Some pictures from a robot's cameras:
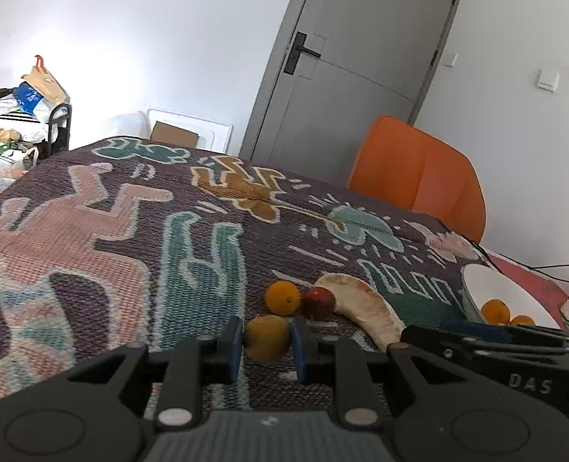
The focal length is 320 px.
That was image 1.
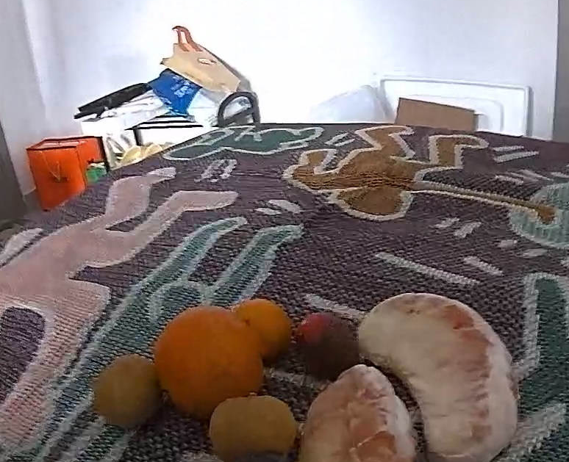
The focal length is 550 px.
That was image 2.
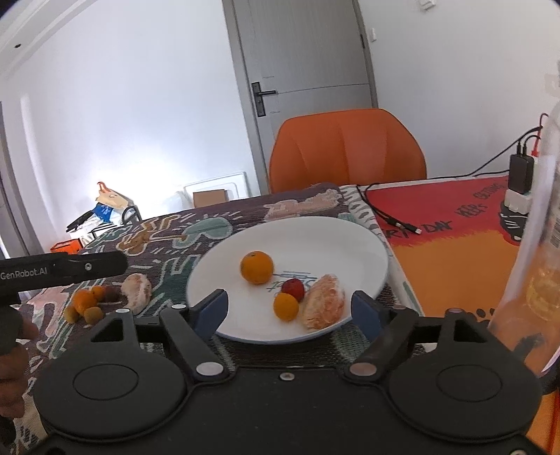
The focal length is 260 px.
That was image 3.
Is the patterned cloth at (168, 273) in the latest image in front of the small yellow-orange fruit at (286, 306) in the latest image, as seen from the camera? No.
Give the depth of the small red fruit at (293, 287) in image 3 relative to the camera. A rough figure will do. 25 cm.
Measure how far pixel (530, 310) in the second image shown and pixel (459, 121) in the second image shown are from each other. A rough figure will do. 148 cm.
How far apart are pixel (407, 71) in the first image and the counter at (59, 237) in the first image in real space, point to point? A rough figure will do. 184 cm.
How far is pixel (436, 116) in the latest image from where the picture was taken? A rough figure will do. 91 cm.
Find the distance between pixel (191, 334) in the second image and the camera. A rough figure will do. 19 cm.
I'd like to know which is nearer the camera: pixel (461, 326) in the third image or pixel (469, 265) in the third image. Pixel (461, 326) in the third image.
